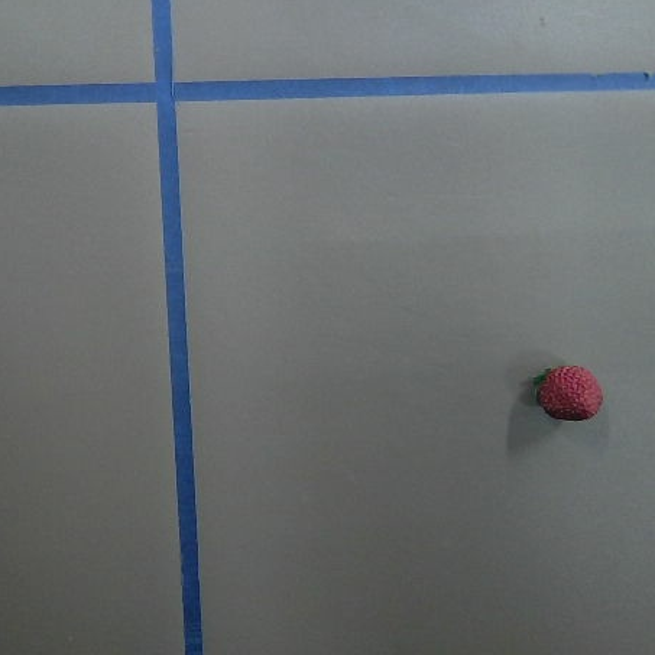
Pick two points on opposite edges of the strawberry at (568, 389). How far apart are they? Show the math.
True size ≈ 2.9 cm
Opposite edges: (568, 366), (568, 420)
Apparent size = 420 - 366 = 54 px
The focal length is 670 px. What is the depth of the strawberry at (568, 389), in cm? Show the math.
Depth = focal length × true size / apparent size = 670 × 2.9 / 54 = 36.0 cm
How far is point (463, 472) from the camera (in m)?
0.377
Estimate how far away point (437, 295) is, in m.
0.369
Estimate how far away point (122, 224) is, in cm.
35.3
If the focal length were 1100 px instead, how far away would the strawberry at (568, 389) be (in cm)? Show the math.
Depth = focal length × true size / apparent size = 1100 × 2.9 / 54 = 59.1 cm
